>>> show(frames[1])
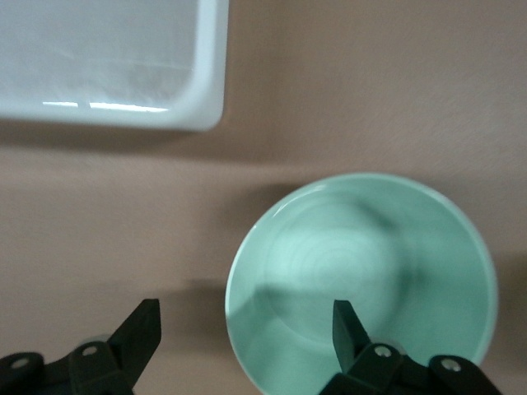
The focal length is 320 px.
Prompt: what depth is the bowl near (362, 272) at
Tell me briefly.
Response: The depth is 18.8 centimeters.

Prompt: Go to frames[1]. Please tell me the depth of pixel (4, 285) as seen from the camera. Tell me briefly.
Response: 18.3 centimeters, roughly.

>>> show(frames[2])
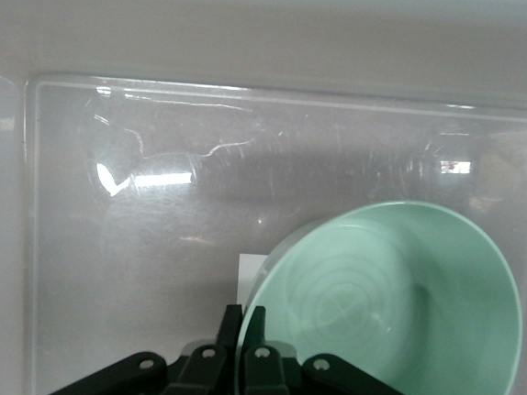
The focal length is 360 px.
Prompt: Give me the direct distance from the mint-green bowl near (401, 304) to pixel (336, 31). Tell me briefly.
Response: Roughly 14.3 centimeters in a straight line.

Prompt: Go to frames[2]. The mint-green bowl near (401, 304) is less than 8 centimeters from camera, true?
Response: no

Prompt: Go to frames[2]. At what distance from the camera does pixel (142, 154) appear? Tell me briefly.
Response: The depth is 20.0 centimeters.

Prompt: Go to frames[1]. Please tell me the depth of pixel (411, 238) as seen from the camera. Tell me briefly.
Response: It's about 17.9 centimeters away.

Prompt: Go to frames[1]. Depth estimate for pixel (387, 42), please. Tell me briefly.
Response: 17.4 centimeters, roughly.

